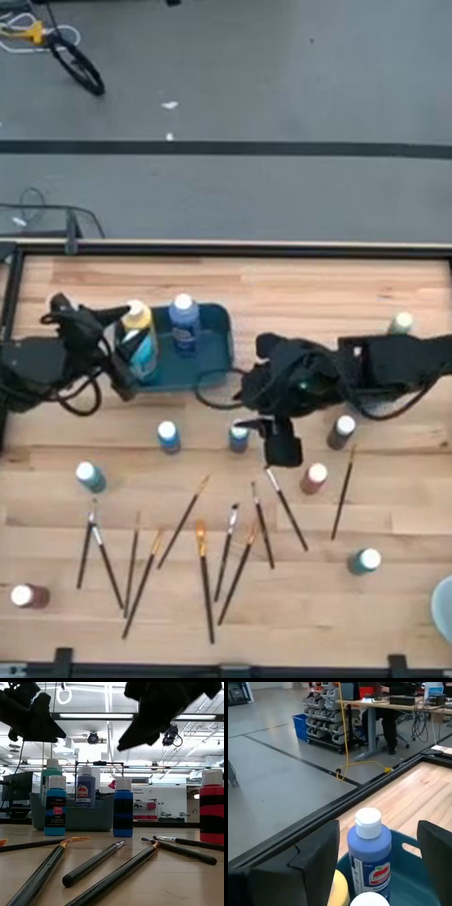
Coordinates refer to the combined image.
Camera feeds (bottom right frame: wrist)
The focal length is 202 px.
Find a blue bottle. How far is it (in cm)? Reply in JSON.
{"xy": [369, 850], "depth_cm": 20.4}
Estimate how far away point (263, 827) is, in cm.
173.8
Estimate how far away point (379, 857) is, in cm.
20.9
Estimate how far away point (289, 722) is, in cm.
477.3
